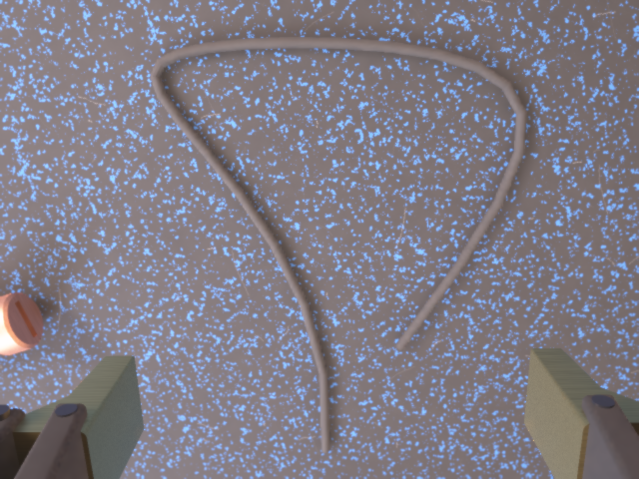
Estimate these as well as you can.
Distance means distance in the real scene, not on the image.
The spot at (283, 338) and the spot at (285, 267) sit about 4.4 cm from each other.
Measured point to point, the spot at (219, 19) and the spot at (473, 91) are 12.5 cm apart.
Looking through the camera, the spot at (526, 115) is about 27.7 cm away.
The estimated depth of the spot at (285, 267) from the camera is 30.1 cm.
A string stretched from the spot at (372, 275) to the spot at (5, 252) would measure 19.5 cm.
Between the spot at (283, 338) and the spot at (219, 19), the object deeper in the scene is the spot at (283, 338).
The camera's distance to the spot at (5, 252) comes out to 30.8 cm.
